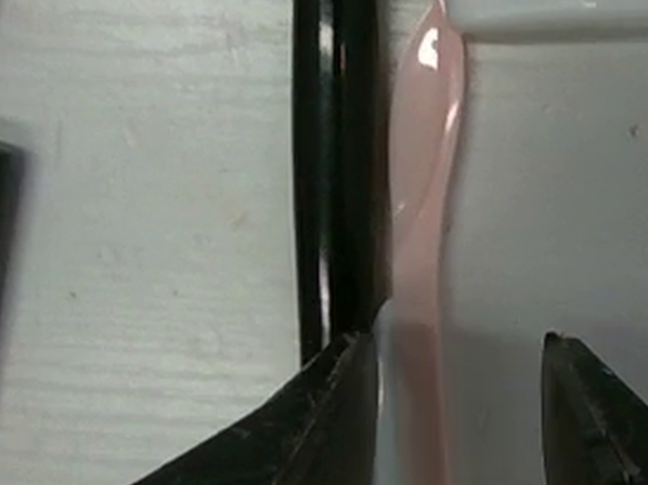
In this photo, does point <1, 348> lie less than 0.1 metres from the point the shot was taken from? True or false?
false

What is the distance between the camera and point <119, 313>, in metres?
~0.174 metres

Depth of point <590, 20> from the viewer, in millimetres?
~137 millimetres

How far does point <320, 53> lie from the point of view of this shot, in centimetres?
~15.0 centimetres

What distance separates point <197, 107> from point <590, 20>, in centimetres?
~6.9 centimetres

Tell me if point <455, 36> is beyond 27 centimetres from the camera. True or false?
false

